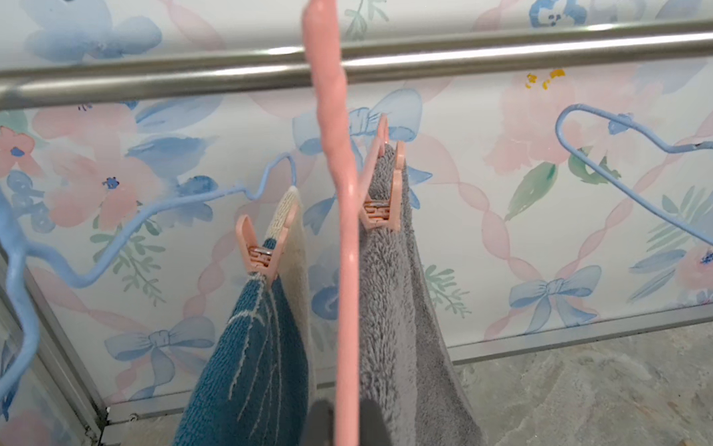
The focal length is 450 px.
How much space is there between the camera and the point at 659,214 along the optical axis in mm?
632

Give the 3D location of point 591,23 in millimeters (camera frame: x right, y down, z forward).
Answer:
(246, -197, 456)

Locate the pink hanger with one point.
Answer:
(327, 144)

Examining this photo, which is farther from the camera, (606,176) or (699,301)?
(699,301)

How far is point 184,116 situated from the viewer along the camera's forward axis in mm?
437

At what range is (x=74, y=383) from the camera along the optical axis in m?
0.61

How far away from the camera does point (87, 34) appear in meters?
0.38

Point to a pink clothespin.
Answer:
(382, 220)

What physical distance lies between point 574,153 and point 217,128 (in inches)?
16.69

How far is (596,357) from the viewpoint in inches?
27.69

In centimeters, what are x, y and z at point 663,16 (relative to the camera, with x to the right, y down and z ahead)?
(32.9, -20.8, 46.7)

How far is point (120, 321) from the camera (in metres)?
0.59

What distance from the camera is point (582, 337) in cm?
73.1

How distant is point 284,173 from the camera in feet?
1.64

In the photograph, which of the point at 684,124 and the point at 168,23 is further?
the point at 684,124

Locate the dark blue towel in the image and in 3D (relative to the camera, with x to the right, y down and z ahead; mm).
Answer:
[233, 414], at (-65, 92, 248)

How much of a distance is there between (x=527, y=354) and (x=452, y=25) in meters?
0.49

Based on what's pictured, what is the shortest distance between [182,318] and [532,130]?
493mm

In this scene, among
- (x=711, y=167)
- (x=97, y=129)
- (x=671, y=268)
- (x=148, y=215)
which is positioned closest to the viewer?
(x=97, y=129)

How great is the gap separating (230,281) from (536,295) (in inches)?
17.79
